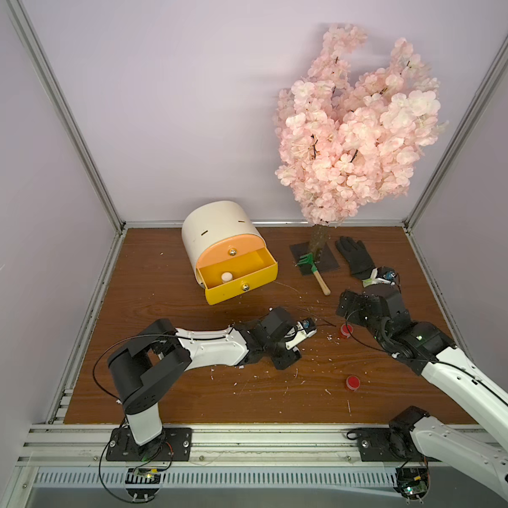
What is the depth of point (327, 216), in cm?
83.1
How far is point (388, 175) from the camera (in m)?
0.725
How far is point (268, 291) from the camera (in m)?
1.042
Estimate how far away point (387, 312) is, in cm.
56.8
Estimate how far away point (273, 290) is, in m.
1.042
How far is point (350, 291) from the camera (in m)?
0.707
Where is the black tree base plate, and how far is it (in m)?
(326, 261), 1.105 m
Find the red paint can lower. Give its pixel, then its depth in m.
(353, 382), 0.814 m
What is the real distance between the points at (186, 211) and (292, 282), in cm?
43.3
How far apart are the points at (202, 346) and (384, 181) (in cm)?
55.3
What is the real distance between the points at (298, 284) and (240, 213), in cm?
33.4
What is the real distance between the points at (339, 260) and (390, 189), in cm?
42.4
